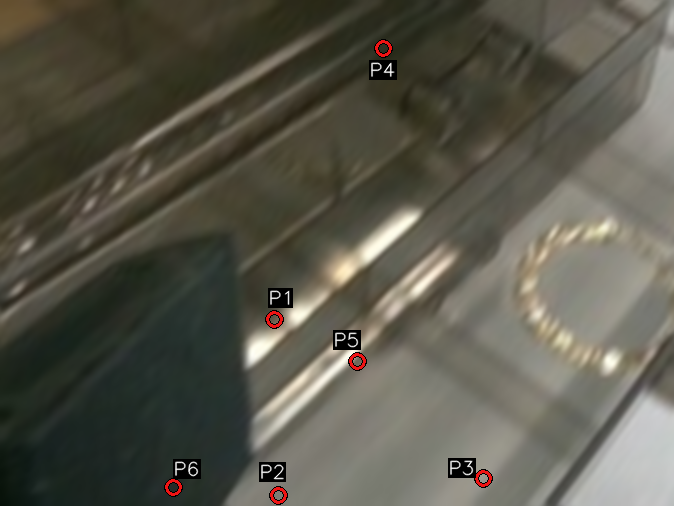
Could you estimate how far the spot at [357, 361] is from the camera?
The depth is 25.0 cm.
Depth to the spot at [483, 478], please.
The spot at [483, 478] sits about 23.2 cm away.
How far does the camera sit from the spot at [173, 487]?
8.3 cm.
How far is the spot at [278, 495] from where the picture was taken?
It's roughly 23.3 cm from the lens.
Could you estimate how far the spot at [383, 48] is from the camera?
Roughly 18.1 cm.
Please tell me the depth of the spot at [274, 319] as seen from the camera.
Looks like 20.5 cm.
